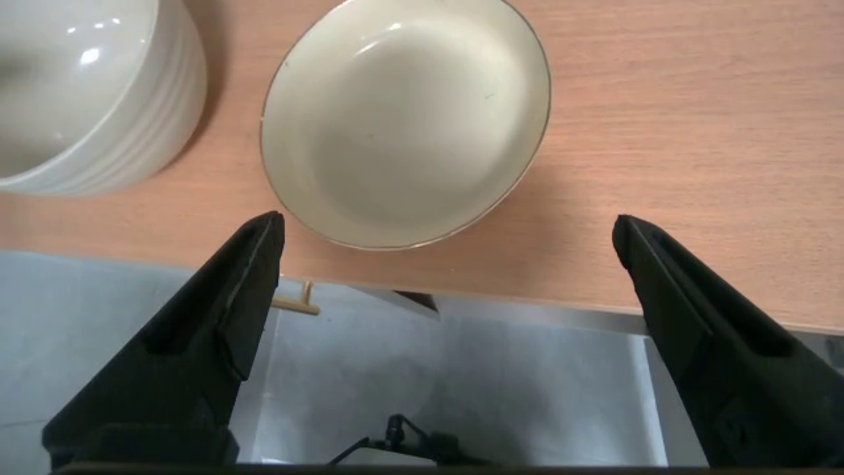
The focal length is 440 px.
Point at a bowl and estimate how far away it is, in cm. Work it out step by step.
Pixel: (409, 104)
Edges: (261, 124), (545, 124)
Span in the image = 545 − 261 = 284 px
Actual span ≈ 15.2 cm
Distance = focal length × actual span / span in the image = 440 × 15.2 / 284 = 23.5 cm
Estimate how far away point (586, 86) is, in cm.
22.3
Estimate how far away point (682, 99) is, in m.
0.21
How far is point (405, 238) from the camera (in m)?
0.21
